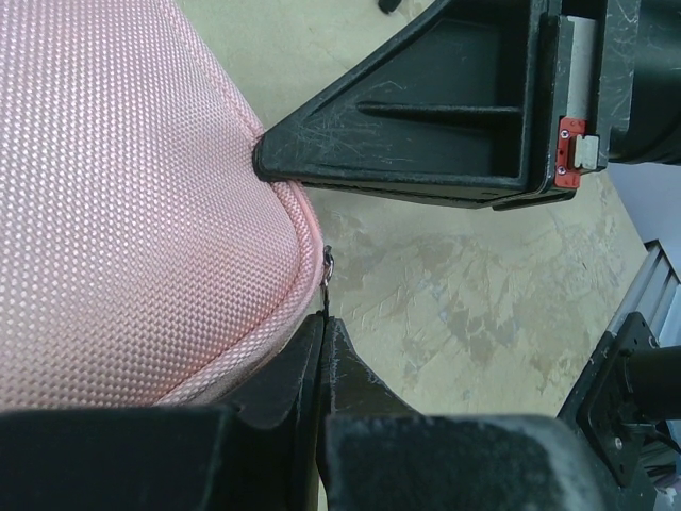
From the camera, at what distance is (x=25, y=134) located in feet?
0.288

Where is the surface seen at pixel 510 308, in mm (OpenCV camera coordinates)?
(132, 40, 334)

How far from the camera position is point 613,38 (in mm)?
112

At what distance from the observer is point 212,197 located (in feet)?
0.379

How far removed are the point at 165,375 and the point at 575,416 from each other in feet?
1.149

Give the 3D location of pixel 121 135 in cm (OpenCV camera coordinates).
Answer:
(-5.6, -3.1, 10.2)

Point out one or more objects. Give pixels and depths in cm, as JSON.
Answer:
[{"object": "table", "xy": [458, 289], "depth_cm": 30.3}]

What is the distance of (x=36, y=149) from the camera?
0.291ft

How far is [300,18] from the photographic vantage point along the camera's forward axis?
292mm

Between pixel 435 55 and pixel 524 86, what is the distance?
0.099 ft

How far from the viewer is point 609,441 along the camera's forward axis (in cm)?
34.0

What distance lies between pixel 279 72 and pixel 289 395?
0.772 ft

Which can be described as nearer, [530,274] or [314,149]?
[314,149]

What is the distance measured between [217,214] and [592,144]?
105mm

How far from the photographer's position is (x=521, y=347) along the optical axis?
0.327m

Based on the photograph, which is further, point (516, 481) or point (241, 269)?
point (241, 269)

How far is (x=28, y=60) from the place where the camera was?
0.092 meters

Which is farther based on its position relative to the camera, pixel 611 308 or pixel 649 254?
pixel 649 254
